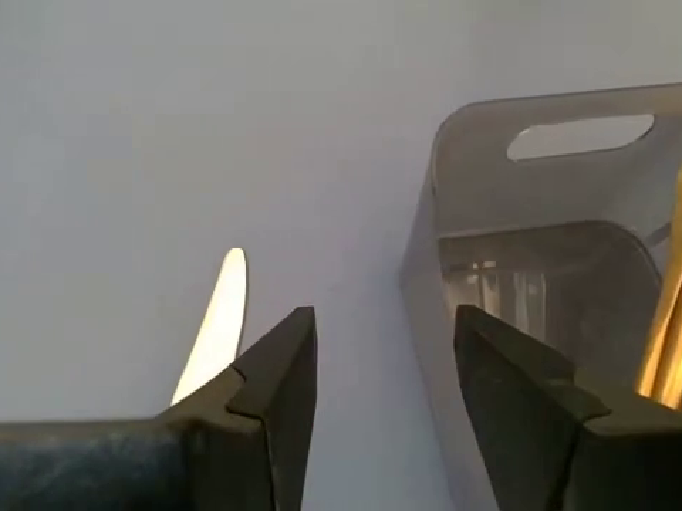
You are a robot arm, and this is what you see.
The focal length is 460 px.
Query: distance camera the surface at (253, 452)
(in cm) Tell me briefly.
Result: The camera is 5.5 cm from the surface at (253, 452).
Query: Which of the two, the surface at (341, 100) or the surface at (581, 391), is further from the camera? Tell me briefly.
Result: The surface at (341, 100), I'd say.
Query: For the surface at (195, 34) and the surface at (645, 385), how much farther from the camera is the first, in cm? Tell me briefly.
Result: Around 10.8 cm deeper.
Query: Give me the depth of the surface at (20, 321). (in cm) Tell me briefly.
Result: That's 18.6 cm.
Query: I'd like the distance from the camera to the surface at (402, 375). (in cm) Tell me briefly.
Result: It's 18.6 cm away.
